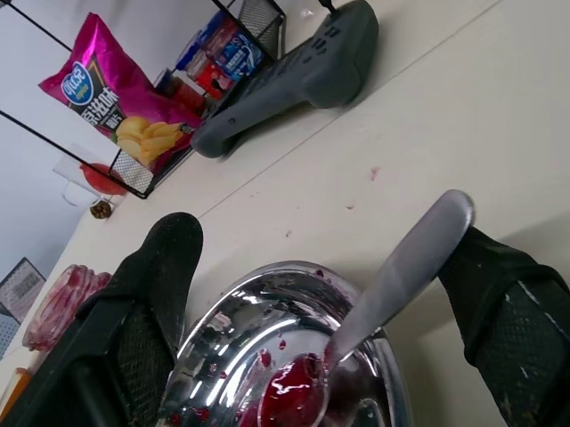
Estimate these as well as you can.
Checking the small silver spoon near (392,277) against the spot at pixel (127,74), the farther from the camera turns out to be the spot at pixel (127,74).
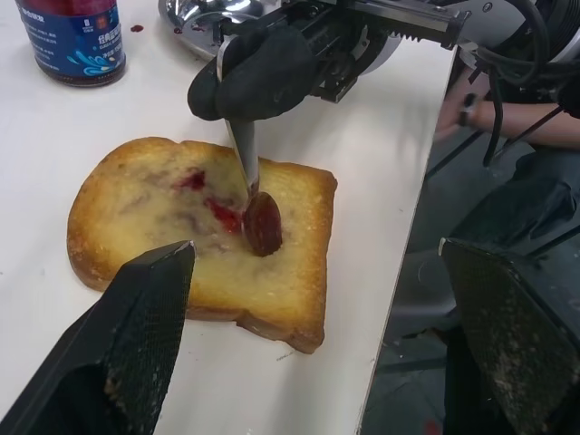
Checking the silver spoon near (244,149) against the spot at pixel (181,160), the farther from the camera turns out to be the spot at pixel (181,160).
